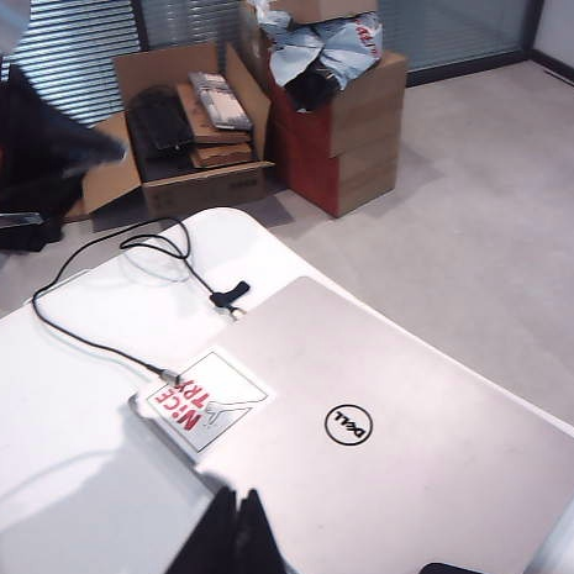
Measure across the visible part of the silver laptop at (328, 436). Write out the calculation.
Real size ≈ 30.8 cm
Opposite edges: (206, 354), (525, 567)
Size in the image = √((525 − 206)² + (567 − 354)²) = 384 px
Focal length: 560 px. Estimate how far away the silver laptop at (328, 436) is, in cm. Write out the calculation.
Depth = focal length × real size ÷ size in the image = 560 × 30.8 ÷ 384 = 44.9 cm
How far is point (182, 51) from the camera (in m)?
2.149
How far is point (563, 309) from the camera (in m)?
1.508
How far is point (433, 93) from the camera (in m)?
2.519
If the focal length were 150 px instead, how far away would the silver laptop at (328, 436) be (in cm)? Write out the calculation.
Depth = focal length × real size ÷ size in the image = 150 × 30.8 ÷ 384 = 12.0 cm
